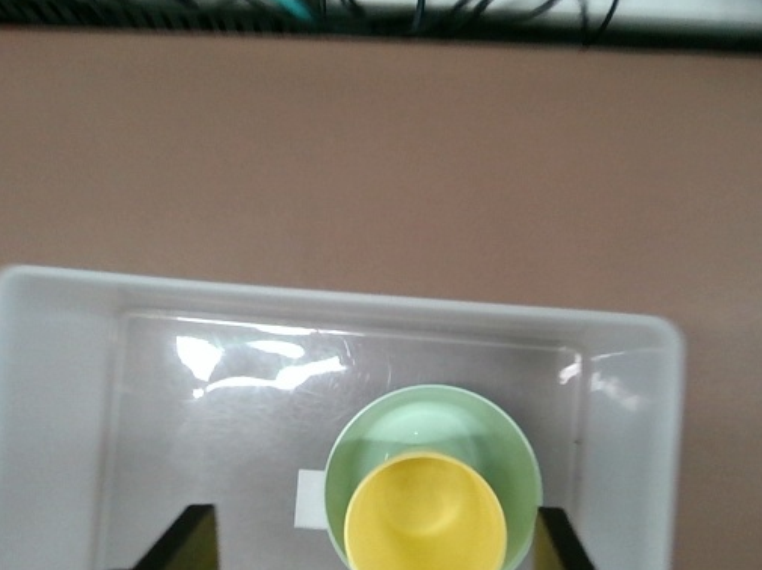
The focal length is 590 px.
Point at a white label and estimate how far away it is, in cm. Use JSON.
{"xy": [310, 501], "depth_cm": 36.1}
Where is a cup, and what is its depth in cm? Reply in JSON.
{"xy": [426, 534], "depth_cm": 34.4}
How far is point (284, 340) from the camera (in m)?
0.36
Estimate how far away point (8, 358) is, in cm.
27.5
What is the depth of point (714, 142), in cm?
37.8
